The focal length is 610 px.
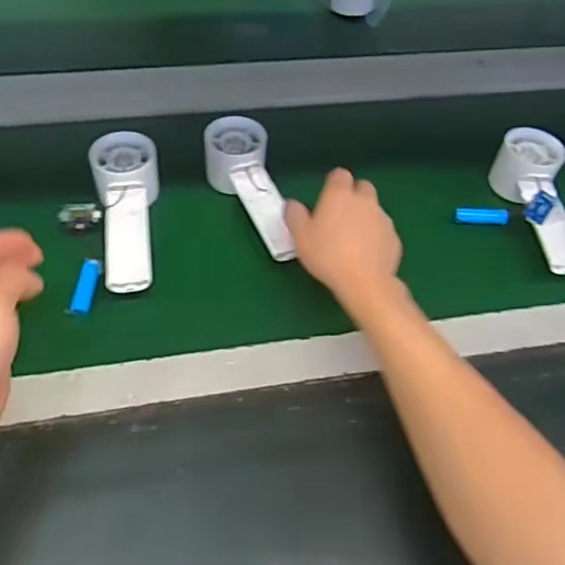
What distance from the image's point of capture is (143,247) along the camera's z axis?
514 mm

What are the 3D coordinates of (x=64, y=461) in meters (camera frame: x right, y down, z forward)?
(-0.151, 0.122, 0.435)

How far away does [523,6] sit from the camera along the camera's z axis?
0.96 m

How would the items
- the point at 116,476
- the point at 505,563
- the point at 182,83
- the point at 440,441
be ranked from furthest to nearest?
1. the point at 182,83
2. the point at 116,476
3. the point at 440,441
4. the point at 505,563

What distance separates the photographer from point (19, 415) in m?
0.44

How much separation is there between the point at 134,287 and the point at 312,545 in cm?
23.3

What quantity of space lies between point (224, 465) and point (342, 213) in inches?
8.10

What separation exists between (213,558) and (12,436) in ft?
0.53

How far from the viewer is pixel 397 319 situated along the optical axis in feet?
1.38

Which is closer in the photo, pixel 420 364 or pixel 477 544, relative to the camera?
pixel 477 544

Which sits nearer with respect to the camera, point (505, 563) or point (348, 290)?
point (505, 563)

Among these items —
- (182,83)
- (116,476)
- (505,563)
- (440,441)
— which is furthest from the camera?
(182,83)

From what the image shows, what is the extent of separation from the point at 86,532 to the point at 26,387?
112 mm

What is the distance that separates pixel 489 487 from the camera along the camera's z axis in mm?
348

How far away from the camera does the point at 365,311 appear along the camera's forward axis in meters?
0.43

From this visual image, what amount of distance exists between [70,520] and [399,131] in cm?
53.1

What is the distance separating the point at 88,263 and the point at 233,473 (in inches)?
8.48

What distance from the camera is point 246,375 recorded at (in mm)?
489

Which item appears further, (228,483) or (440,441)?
(228,483)

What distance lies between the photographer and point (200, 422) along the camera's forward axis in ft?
1.49

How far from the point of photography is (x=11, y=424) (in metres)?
0.44

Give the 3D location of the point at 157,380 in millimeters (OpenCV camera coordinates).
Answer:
(-96, 73, 476)

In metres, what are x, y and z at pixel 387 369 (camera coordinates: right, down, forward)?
(0.070, 0.057, 0.417)
